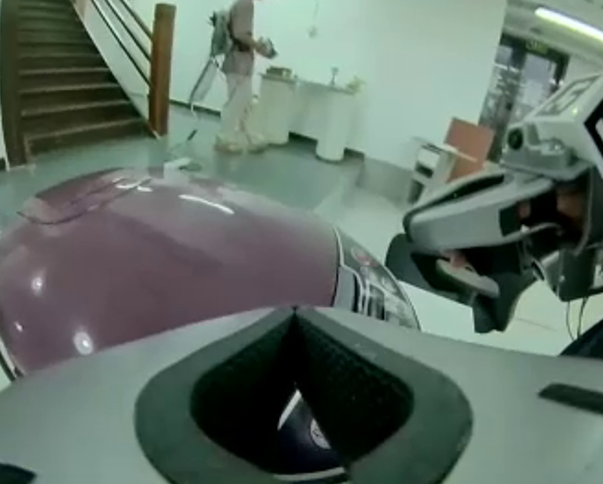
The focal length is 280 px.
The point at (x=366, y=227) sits 87.9 in from the camera.
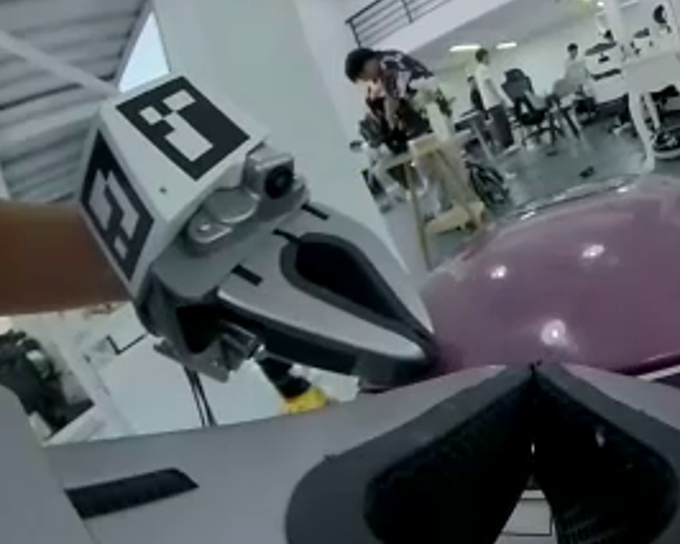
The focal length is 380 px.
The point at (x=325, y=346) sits 7.7 in from the camera.
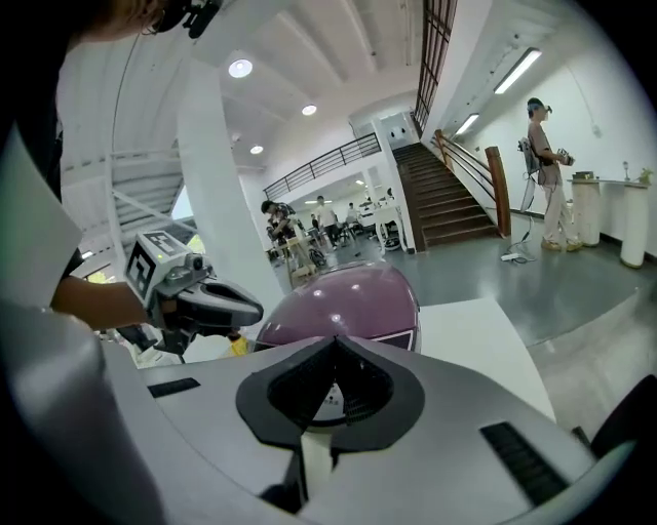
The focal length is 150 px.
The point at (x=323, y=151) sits 228.7 in from the camera.
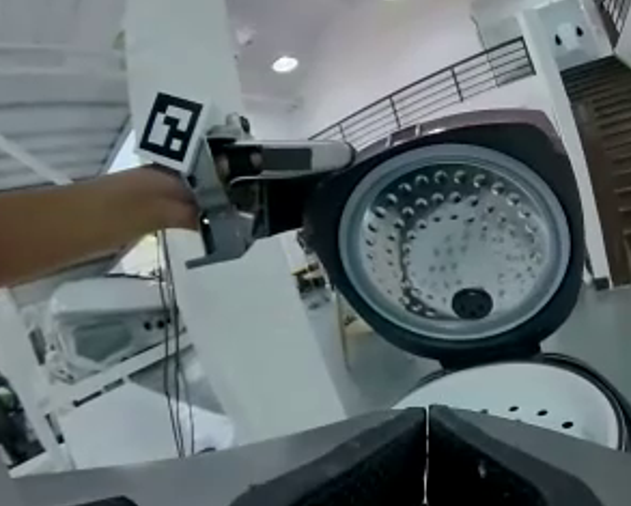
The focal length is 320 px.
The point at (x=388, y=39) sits 245.8 in from the camera.
